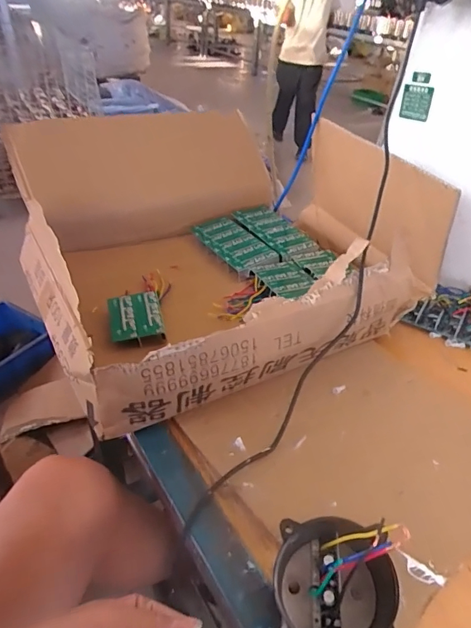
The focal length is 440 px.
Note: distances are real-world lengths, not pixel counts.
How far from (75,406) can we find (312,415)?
1023 mm

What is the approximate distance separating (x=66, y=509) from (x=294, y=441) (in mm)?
256

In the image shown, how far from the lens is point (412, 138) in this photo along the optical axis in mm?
868

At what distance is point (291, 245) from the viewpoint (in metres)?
0.768

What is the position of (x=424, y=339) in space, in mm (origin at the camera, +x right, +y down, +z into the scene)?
(312, 42, 710)

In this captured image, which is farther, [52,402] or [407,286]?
[52,402]

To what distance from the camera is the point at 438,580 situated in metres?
0.389

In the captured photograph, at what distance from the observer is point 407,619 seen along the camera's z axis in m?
0.370

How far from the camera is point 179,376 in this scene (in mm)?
481

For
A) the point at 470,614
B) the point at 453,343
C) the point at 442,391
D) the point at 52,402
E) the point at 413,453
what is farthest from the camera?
the point at 52,402

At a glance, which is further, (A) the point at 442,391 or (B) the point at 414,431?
(A) the point at 442,391

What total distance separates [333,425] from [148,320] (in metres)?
0.271

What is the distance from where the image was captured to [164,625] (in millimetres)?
298

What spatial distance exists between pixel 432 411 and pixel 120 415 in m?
0.394

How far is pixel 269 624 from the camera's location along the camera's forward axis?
1.194 feet

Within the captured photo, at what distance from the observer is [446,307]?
74.8cm

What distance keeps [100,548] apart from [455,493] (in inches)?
15.14

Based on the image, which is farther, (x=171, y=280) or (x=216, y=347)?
(x=171, y=280)

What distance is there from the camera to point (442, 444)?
1.691ft

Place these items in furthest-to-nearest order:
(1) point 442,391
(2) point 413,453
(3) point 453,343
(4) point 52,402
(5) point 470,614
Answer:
(4) point 52,402
(3) point 453,343
(1) point 442,391
(2) point 413,453
(5) point 470,614

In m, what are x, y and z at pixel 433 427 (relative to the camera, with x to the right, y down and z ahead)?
(0.250, 0.143, 0.536)

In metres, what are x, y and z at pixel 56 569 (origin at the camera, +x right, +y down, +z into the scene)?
(-0.161, 0.230, 0.388)

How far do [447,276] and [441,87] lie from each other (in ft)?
1.090
